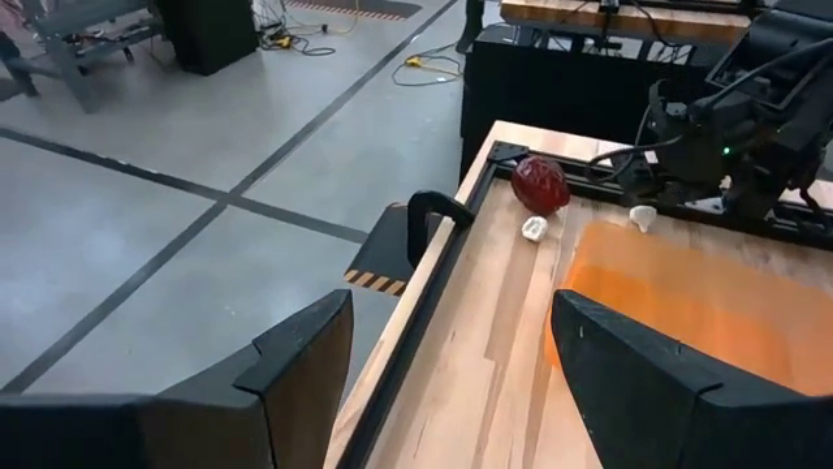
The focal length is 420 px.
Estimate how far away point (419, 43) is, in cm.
343.0
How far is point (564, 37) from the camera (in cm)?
145.1
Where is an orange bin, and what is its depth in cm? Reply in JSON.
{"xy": [752, 318], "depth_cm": 48.6}
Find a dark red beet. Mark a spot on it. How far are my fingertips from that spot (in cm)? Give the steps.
Where the fingertips would meet: pixel (458, 312), depth ~ 11.0 cm
Dark red beet: pixel (539, 183), depth ~ 58.8 cm
Forward = object depth - fingertip depth = 58.8 - 11.0 = 47.8 cm
Right of the fingertips ~ 15.8 cm
Down from the fingertips ~ -9.6 cm
Distance = sqrt(forward**2 + right**2 + down**2) = sqrt(47.8**2 + 15.8**2 + (-9.6)**2) = 51.3 cm
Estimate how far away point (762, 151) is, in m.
0.52
